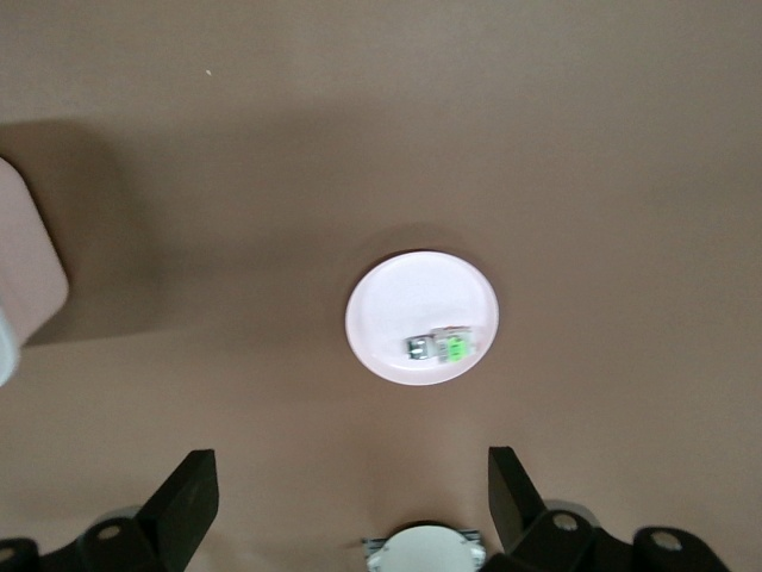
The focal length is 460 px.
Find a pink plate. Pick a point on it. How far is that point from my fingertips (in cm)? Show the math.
Where the fingertips would meet: at (353, 455), depth: about 16.4 cm
Pink plate: at (405, 298), depth: about 56.3 cm
Forward = object depth - fingertip depth = 56.3 - 16.4 = 39.9 cm
Right of the fingertips: about 3.7 cm
Down from the fingertips: about -4.7 cm
Straight-line distance = sqrt(forward^2 + right^2 + down^2) = sqrt(39.9^2 + 3.7^2 + (-4.7)^2) = 40.3 cm
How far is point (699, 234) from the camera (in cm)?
54.1
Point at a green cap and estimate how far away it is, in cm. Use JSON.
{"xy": [439, 347], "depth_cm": 56.8}
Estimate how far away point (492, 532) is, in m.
0.746
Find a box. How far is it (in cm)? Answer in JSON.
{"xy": [26, 268], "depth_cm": 46.6}
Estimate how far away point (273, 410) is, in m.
0.636
